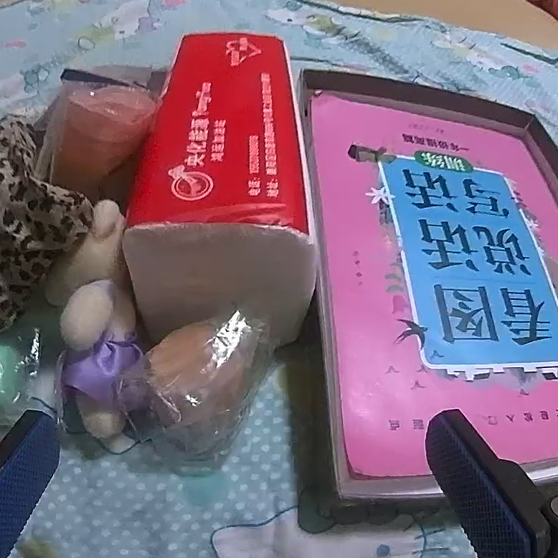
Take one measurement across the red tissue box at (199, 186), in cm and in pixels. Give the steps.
Real size ≈ 7.1 cm
Opposite edges: (132, 182), (308, 193)
Size in pixels = √((308 − 132)² + (193 − 182)²) = 176 px
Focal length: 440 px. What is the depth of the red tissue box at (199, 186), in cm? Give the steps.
Distance = focal length × real size / size in pixels = 440 × 7.1 / 176 = 17.8 cm
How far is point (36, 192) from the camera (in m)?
0.156
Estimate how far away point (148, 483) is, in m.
0.182
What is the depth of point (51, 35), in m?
0.437
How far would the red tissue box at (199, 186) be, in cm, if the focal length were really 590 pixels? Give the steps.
Distance = focal length × real size / size in pixels = 590 × 7.1 / 176 = 23.8 cm
